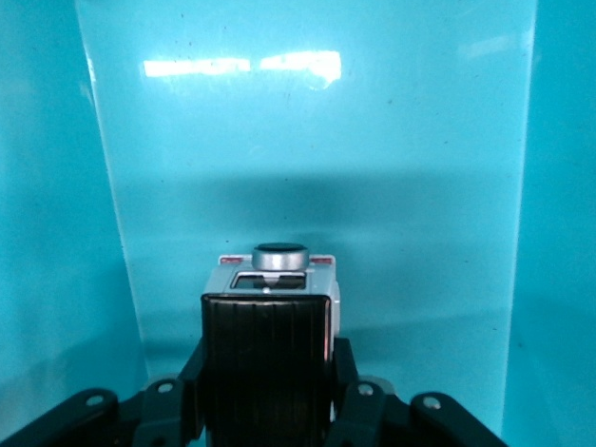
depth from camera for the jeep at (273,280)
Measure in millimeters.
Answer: Approximately 133 millimeters.
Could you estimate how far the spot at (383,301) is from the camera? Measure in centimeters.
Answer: Roughly 21.1 centimeters.
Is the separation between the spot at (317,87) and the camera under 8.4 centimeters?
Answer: No.
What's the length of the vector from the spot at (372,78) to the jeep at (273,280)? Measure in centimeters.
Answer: approx 11.5 centimeters
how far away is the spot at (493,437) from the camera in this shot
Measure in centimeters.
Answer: 9.3 centimeters from the camera.
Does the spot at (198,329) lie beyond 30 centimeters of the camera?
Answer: No.
